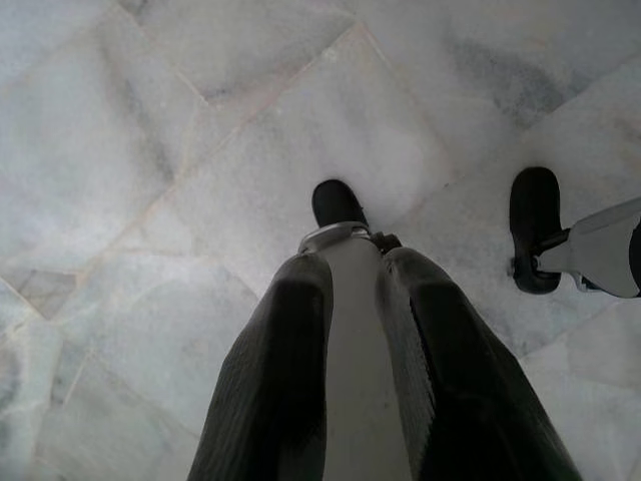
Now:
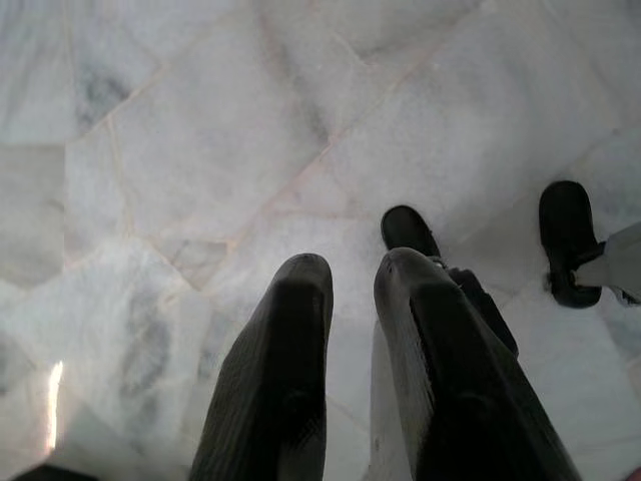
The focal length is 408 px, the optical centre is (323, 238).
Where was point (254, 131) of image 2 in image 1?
[100, 165]
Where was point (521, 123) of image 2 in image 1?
[360, 173]
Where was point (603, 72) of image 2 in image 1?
[436, 130]
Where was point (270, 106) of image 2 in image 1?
[115, 141]
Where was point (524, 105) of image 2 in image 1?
[363, 156]
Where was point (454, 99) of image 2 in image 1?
[296, 146]
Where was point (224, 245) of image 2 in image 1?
[73, 276]
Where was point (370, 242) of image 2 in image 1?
[216, 280]
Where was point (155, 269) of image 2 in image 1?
[2, 297]
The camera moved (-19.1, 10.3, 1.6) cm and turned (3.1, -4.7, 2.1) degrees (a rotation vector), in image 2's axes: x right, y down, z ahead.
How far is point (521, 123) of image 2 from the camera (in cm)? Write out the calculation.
In image 1: (360, 173)
Lens distortion: small
Without the rotation = (360, 173) rotated by (-3.1, 4.7, -2.1) degrees = (392, 193)
Parallax in x = 392 - 521 = -129 px
Pixels from centre = 392 - 323 = 69 px
Depth = (focal length × move right - pixels from centre × move ahead) / parallax = (408 × (-19.1) - 69 × 1.6) / (-129) = (-7792.8 - 110.4) / (-129) = -7903.2 / (-129) = 61.3 cm
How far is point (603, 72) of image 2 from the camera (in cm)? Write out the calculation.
In image 1: (436, 130)
Lens distortion: small
Without the rotation = (436, 130) rotated by (-3.1, 4.7, -2.1) degrees = (467, 146)
Parallax in x = 467 - 603 = -136 px
Pixels from centre = 467 - 323 = 144 px
Depth = (focal length × move right - pixels from centre × move ahead) / parallax = (408 × (-19.1) - 144 × 1.6) / (-136) = (-7792.8 - 230.4) / (-136) = -8023.2 / (-136) = 59.0 cm
